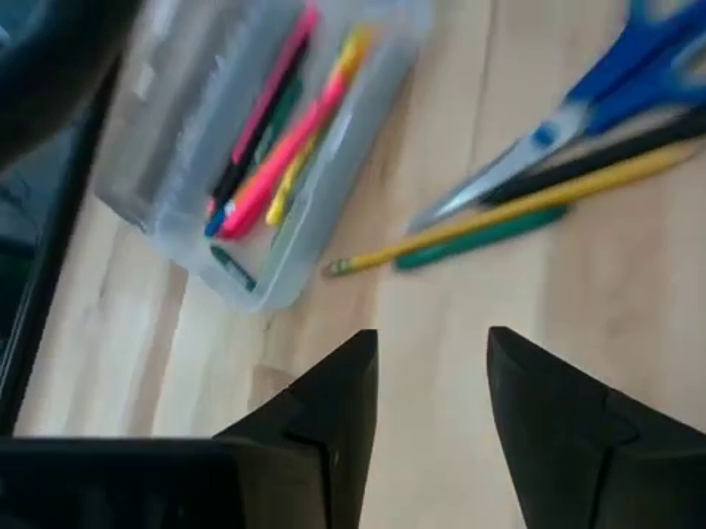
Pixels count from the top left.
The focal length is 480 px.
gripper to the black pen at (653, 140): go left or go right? Right.
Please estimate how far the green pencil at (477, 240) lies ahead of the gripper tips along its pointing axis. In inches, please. 4.7 in.
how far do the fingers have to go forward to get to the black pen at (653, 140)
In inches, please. 3.9 in.
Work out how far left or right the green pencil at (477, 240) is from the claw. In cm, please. Right: 2.9 cm.
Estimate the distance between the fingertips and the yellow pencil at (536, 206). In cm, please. 12.4 cm.
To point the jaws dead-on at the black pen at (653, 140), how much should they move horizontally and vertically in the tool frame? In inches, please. Right: 3.7 in, up: 1.6 in.
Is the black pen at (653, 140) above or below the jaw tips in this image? Above.
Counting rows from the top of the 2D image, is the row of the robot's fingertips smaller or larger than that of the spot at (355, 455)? Smaller.
